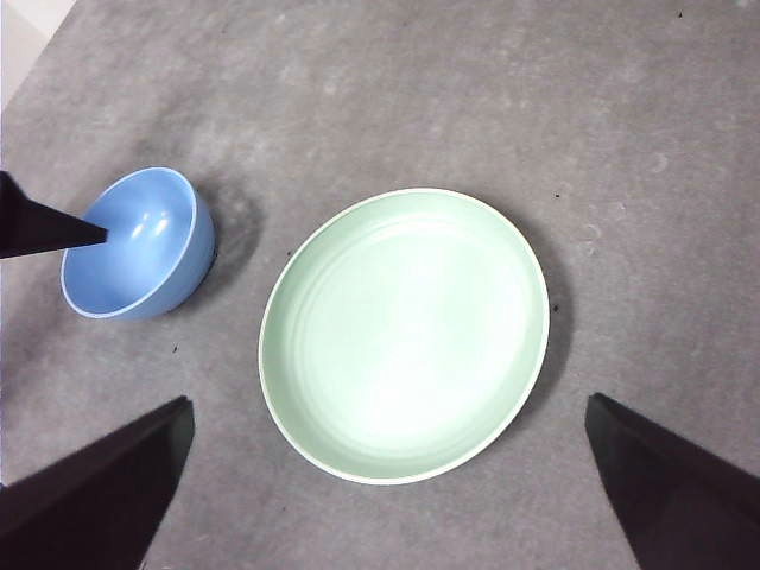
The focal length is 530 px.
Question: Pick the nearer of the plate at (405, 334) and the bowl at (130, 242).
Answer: the plate

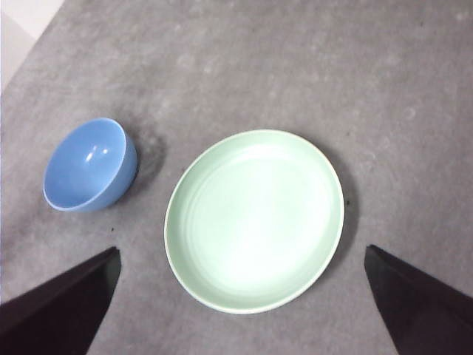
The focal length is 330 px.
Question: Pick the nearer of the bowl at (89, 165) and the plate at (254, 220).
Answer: the plate

